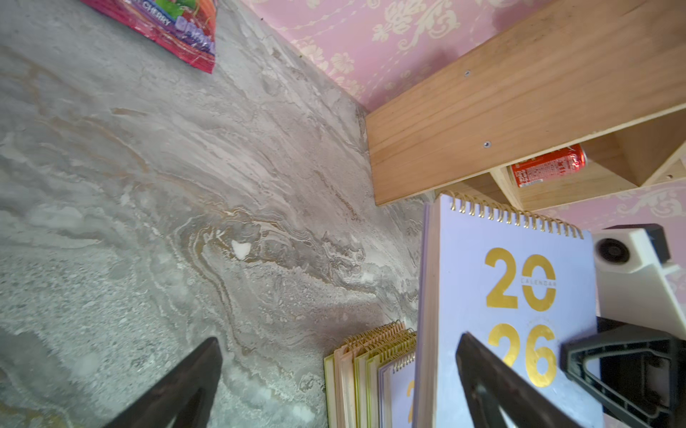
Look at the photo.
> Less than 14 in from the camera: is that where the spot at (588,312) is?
Yes
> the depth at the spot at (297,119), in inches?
~14.4 in
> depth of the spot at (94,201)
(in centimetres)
~17.5 cm
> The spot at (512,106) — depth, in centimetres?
~35.2 cm
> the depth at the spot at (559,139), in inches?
~12.2 in
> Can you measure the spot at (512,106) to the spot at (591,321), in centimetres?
~28.8 cm
